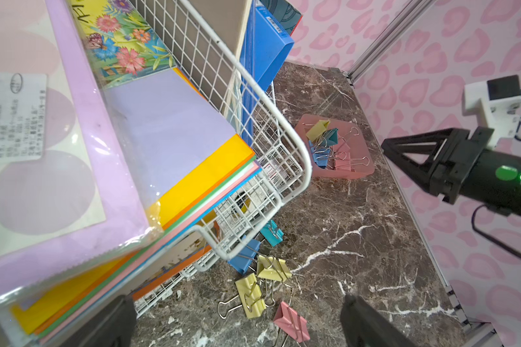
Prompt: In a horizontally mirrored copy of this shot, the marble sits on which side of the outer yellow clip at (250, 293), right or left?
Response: left

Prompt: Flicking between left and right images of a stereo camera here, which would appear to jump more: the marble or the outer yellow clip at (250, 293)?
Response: the outer yellow clip

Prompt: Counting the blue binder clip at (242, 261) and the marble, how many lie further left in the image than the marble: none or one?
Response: one

